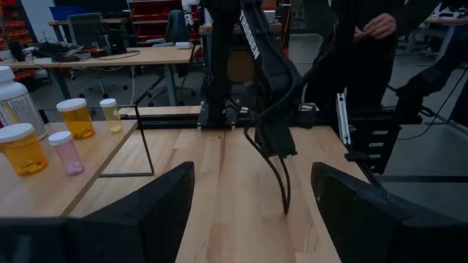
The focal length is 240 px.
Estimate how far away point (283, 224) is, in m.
0.436
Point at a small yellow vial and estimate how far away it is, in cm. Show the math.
Position in the image: (72, 108)
Endpoints: (70, 99), (83, 139)
Apparent span = √((83 − 70)² + (139 − 99)²) = 42 px
Real span ≈ 7.4 cm
Depth = focal length × real span / apparent span = 240 × 7.4 / 42 = 42.3 cm
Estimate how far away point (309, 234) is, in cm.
41.6
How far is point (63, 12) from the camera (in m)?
3.990
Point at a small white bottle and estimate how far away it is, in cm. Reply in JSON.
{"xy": [18, 112], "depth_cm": 39.6}
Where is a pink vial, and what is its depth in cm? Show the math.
Position in the image: (61, 139)
Endpoints: (58, 132), (74, 175)
Apparent span = √((74 − 58)² + (175 − 132)²) = 46 px
Real span ≈ 6.6 cm
Depth = focal length × real span / apparent span = 240 × 6.6 / 46 = 34.4 cm
